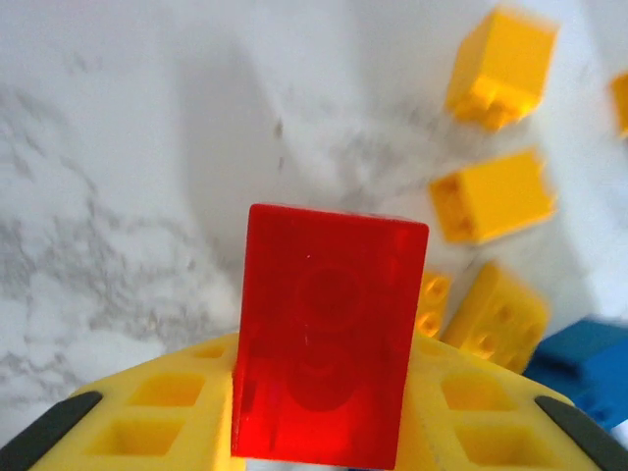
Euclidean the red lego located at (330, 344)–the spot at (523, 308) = 14 cm.
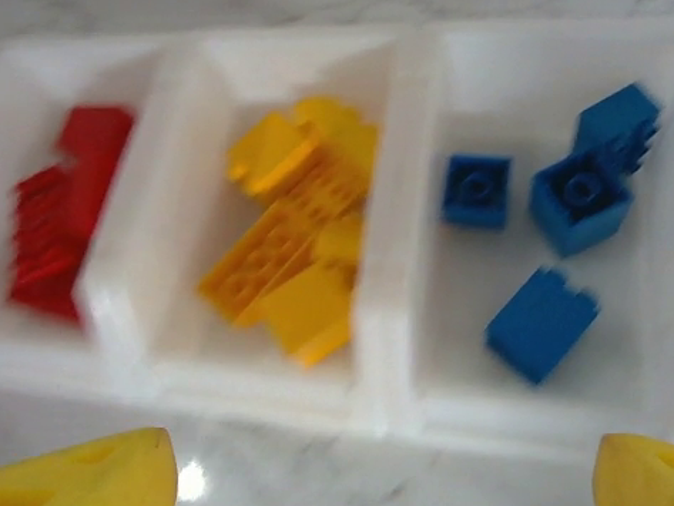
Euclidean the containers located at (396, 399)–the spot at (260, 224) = 12 cm.
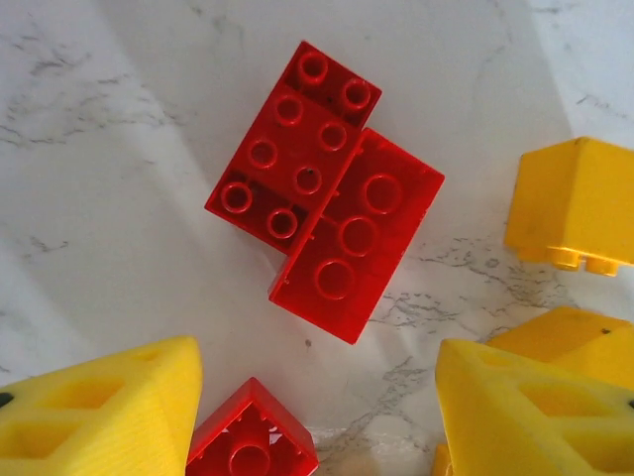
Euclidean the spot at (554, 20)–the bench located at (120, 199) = 19 cm.
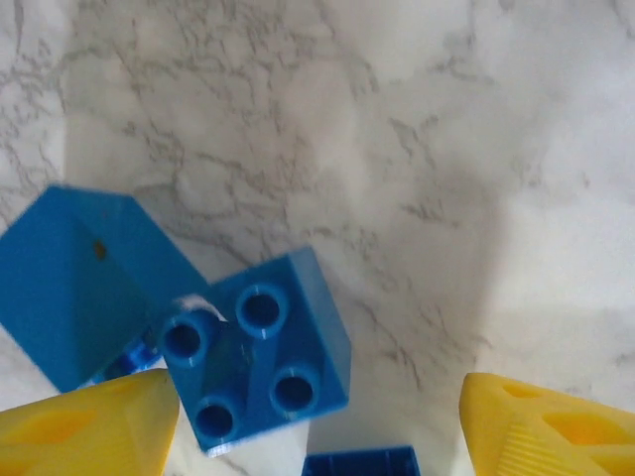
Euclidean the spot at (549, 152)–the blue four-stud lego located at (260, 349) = 9 cm.
